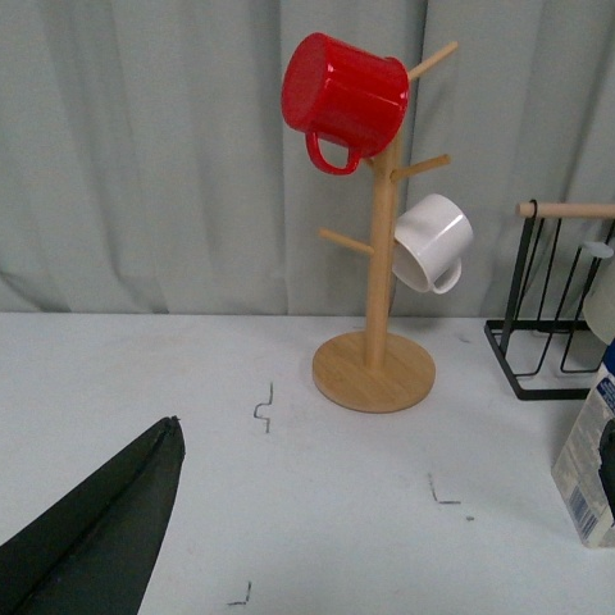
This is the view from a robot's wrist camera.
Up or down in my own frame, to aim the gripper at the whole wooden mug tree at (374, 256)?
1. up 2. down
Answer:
2
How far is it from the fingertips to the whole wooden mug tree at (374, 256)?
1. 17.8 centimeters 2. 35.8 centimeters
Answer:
2
